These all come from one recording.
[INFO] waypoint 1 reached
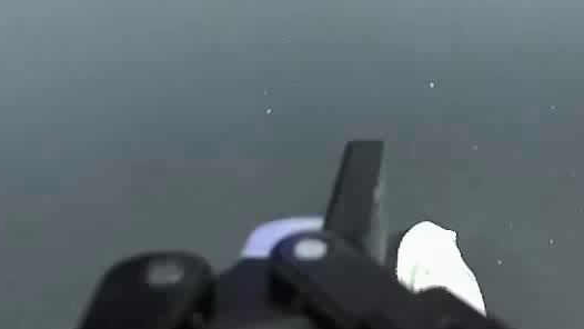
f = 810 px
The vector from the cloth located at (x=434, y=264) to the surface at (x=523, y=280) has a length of 8.7 cm.
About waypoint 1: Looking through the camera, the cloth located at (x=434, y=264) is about 60.5 cm away.
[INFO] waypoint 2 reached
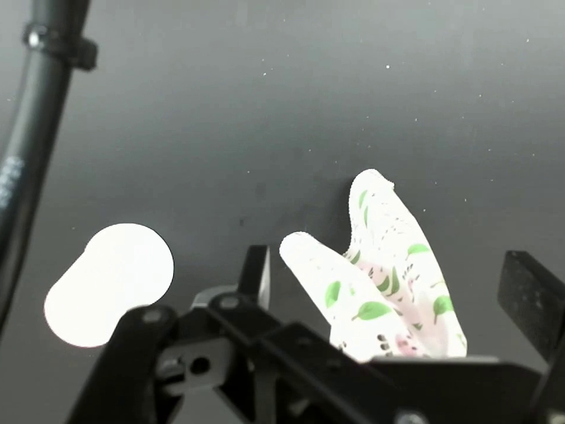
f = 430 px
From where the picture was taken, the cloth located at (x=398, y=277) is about 27.0 cm away.
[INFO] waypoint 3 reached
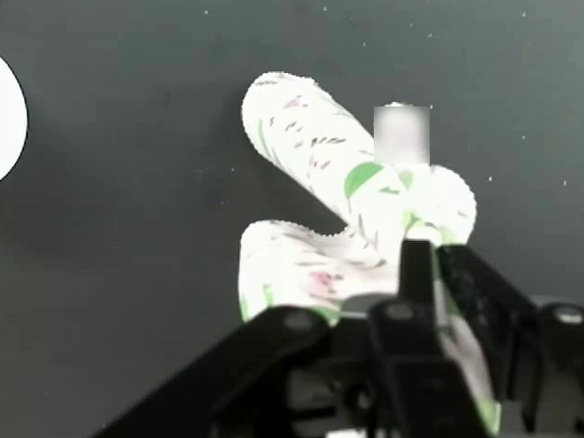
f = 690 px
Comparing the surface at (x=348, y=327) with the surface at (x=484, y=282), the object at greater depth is the surface at (x=484, y=282).
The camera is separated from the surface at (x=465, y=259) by 16.6 cm.
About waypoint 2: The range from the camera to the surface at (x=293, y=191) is 44.4 cm.
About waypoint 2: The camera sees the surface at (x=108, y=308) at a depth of 36.2 cm.
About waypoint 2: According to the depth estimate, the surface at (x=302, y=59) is 41.8 cm from the camera.
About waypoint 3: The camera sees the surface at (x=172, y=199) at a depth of 40.4 cm.
